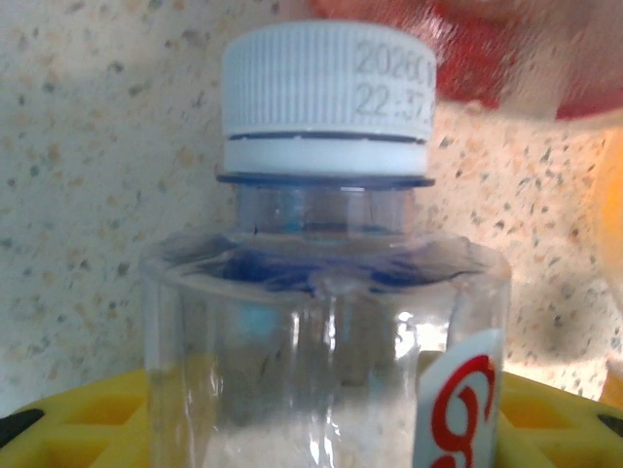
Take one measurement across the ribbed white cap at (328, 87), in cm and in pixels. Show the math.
Real size ≈ 2.0 cm
Endpoints: (324, 182), (331, 22)
Size in pixels = √((331 − 324)² + (182 − 22)²) = 160 px
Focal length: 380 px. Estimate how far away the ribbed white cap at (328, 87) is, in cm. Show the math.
Distance = focal length × real size ÷ size in pixels = 380 × 2.0 ÷ 160 = 4.8 cm
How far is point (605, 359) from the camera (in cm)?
11.1
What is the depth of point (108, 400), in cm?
7.0
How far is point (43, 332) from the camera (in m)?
0.085
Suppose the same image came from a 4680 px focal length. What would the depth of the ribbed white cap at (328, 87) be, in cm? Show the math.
Distance = focal length × real size ÷ size in pixels = 4680 × 2.0 ÷ 160 = 58.5 cm
